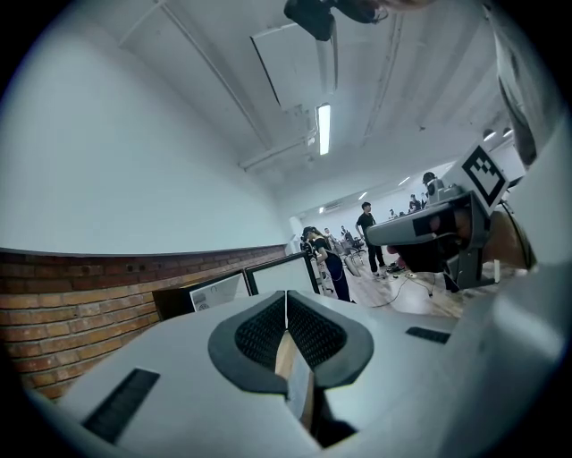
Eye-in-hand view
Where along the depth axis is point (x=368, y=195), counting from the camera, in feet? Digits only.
12.2

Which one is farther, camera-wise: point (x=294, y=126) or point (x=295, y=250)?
point (x=295, y=250)

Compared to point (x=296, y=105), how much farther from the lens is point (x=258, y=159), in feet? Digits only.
2.6

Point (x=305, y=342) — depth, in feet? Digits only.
0.3

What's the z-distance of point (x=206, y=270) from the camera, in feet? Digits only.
3.2

